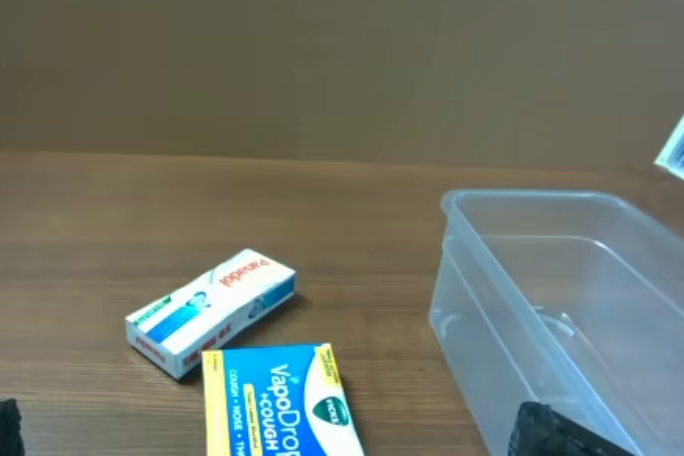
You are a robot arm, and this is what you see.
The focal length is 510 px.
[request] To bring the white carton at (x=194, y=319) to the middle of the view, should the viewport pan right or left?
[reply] left
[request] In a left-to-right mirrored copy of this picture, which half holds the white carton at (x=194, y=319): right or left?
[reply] right
